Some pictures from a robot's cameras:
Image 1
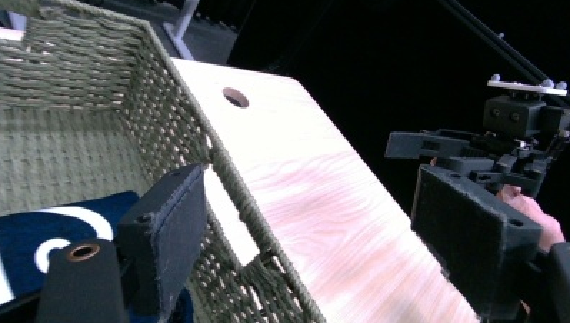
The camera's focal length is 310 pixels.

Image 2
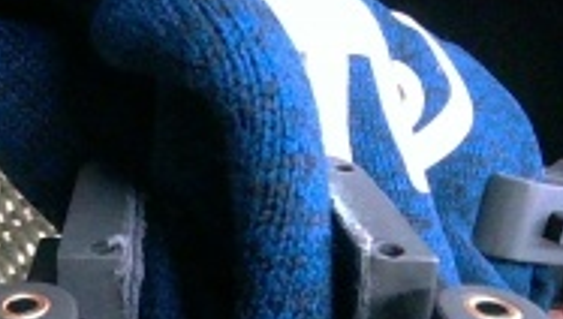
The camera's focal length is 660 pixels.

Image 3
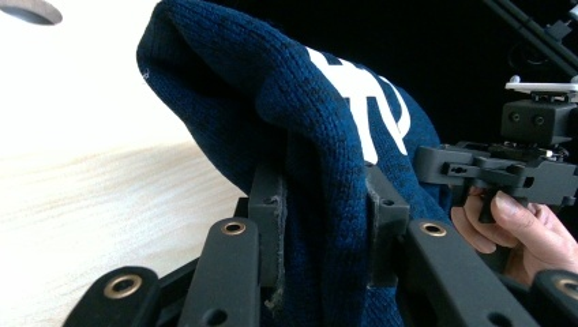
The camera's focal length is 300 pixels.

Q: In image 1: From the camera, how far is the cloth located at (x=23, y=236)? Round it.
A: About 7 inches.
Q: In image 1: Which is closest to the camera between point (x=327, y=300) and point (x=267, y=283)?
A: Point (x=267, y=283).
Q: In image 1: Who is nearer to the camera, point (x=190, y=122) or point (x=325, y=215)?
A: Point (x=190, y=122).
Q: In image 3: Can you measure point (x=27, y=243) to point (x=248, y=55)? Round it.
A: About 7 inches.
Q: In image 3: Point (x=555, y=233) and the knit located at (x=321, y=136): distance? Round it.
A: About 10 inches.
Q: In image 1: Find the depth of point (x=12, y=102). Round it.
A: About 11 inches.
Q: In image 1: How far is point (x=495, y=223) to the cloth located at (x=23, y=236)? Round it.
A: About 9 inches.
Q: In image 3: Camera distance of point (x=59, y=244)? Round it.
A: About 7 inches.
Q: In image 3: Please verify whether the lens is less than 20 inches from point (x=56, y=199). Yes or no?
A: Yes.
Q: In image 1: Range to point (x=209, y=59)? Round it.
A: About 80 inches.
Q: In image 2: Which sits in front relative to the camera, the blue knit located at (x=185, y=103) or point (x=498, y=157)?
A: The blue knit located at (x=185, y=103).
